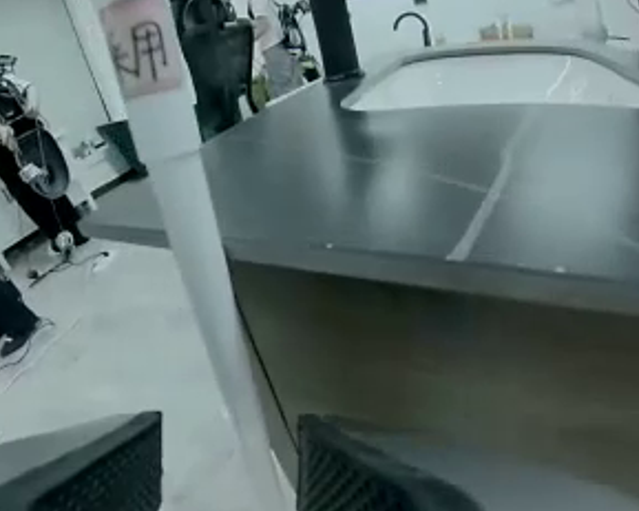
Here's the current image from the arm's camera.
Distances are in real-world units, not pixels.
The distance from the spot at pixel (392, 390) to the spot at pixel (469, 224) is 14 cm.
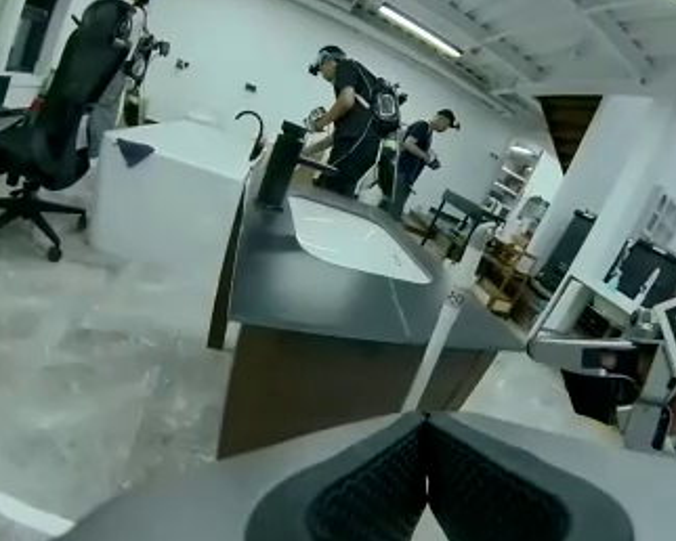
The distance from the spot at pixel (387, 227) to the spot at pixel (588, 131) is 320 cm.
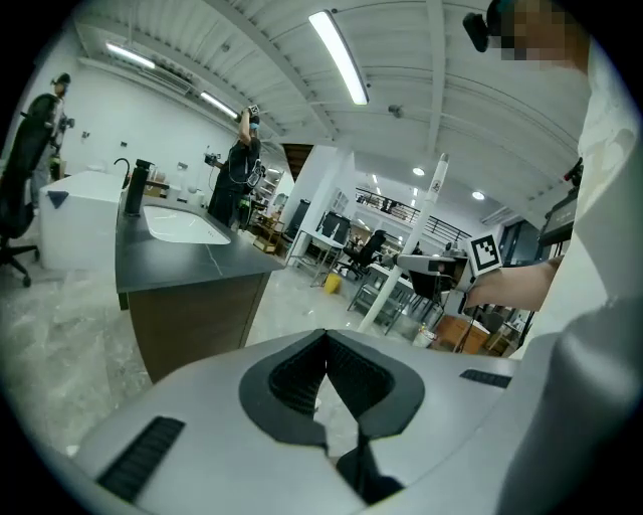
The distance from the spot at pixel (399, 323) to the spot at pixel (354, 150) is 334 cm.
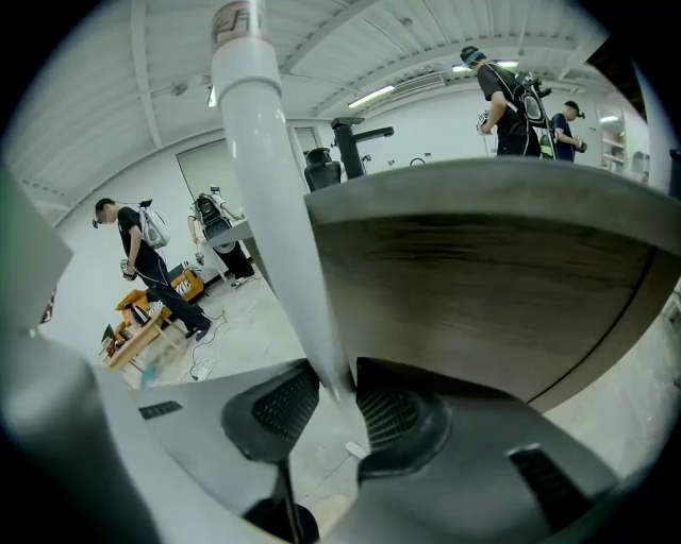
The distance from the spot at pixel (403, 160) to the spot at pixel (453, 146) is 136 cm.
